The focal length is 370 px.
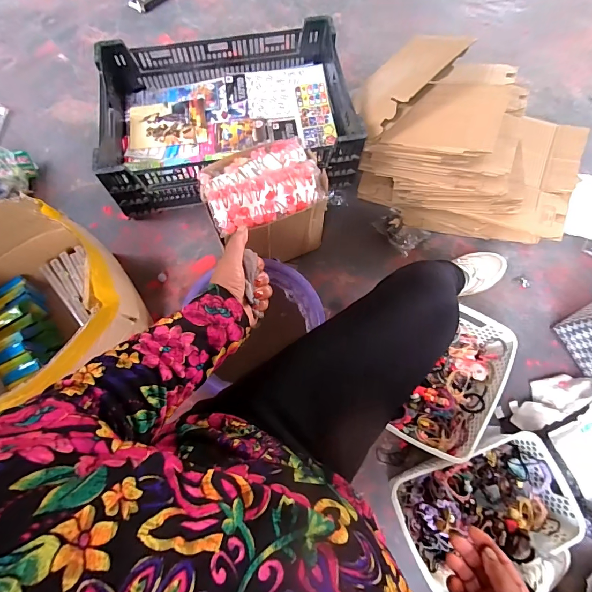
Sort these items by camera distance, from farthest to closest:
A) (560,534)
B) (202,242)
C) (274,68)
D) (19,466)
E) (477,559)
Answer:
1. (274,68)
2. (202,242)
3. (560,534)
4. (477,559)
5. (19,466)

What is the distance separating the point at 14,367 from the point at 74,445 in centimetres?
61.1

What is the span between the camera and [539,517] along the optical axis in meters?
0.72

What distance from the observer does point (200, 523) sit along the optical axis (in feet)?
0.59

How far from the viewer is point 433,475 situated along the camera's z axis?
704 millimetres

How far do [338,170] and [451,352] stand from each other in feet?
1.63

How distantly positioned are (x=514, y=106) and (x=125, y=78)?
99.2 centimetres

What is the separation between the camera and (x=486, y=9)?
1.32m

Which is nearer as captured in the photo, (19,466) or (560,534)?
(19,466)

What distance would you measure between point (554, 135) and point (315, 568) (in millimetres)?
1174

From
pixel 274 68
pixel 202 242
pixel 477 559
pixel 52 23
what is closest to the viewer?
pixel 477 559

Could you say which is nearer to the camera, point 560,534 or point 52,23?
point 560,534

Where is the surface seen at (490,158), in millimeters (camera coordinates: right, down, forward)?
(415, -295, 793)

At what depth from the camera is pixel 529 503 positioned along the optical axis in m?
0.70

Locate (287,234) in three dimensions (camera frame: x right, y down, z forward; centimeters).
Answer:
(-1.8, -12.7, 75.0)

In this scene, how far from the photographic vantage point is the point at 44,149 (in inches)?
38.45

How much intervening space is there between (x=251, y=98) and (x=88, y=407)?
0.93 meters

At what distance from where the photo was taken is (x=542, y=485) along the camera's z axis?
2.378 feet

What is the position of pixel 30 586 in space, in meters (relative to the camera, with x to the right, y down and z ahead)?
(-0.088, 0.096, 0.121)

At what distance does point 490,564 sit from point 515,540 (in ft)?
1.33

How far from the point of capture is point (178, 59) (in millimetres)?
950

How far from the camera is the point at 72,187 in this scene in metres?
0.95

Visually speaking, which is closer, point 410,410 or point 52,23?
point 410,410
